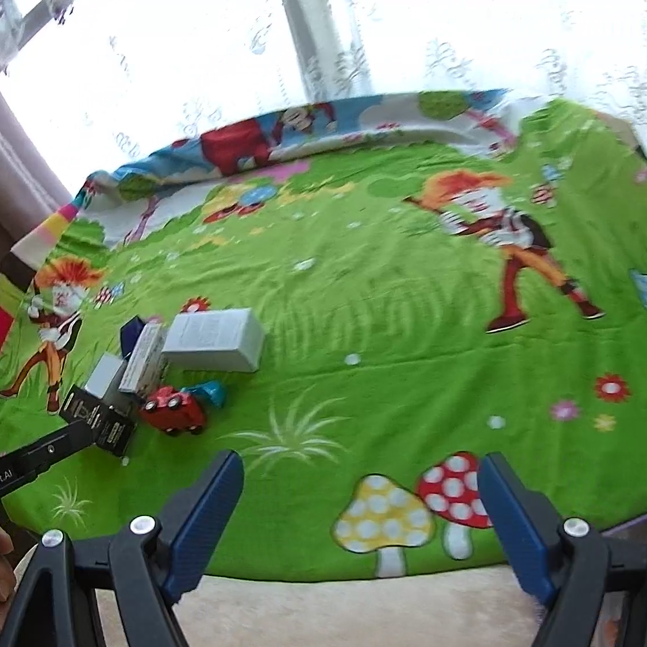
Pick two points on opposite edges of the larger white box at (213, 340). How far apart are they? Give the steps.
True span ≈ 5.2 cm
Opposite edges: (213, 370), (215, 309)
Span in pixels = √((215 - 213)² + (370 - 309)²) = 61 px
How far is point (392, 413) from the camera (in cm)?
25.5
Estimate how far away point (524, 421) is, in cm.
23.4
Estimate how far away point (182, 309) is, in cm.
35.0
